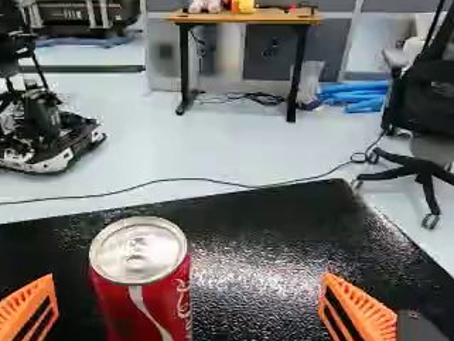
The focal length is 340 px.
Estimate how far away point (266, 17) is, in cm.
221.2
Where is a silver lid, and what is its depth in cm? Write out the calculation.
Pixel: (139, 252)
Endpoints: (91, 250), (185, 250)
Span in the image = 185 − 91 = 94 px
Physical span ≈ 5.1 cm
Depth = focal length × physical span / span in the image = 340 × 5.1 / 94 = 18.4 cm
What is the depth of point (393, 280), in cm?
29.7
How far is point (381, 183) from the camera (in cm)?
189.0
